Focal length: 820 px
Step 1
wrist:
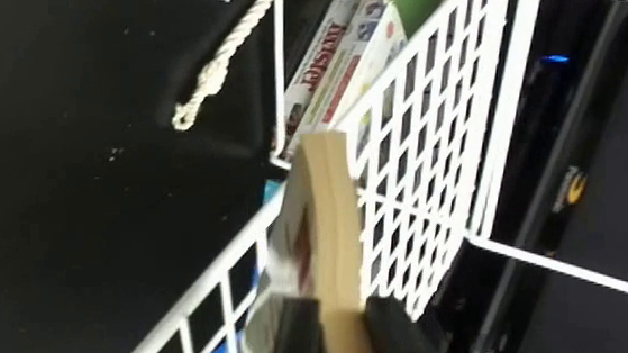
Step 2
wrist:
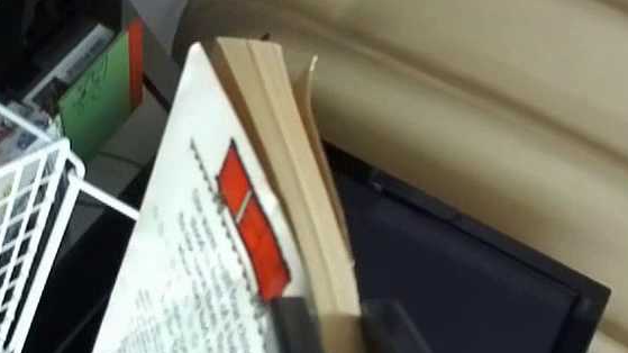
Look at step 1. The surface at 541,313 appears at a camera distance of 1086 mm.
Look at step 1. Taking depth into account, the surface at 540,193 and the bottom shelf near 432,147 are 671 mm apart.
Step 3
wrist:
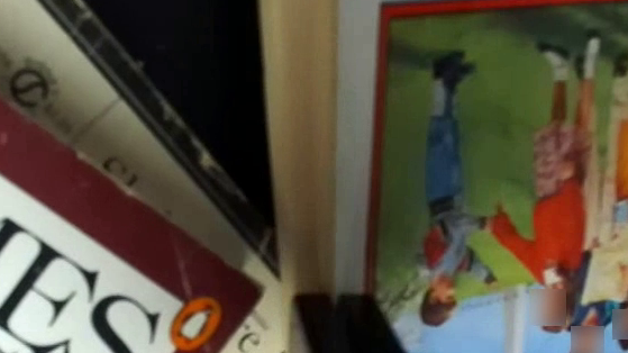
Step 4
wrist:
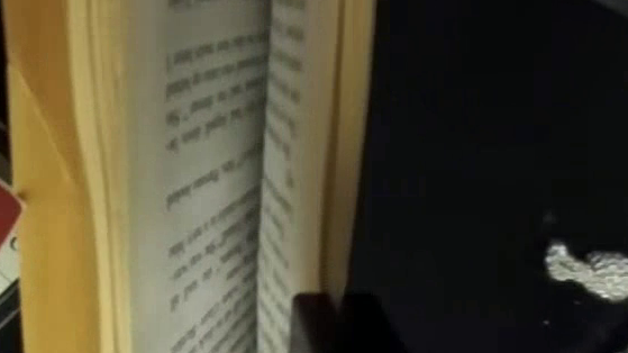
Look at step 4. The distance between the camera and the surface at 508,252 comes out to 383 mm.
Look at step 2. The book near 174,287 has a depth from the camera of 221 mm.
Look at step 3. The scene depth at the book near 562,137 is 180 mm.
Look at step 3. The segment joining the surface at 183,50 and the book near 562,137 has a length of 80 mm.
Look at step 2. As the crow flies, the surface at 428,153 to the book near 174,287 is 1505 mm.
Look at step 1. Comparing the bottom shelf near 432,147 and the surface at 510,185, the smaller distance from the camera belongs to the bottom shelf near 432,147.
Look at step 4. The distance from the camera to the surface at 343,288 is 170 mm.
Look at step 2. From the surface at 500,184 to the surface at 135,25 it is 797 mm.
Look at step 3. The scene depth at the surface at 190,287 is 155 mm.
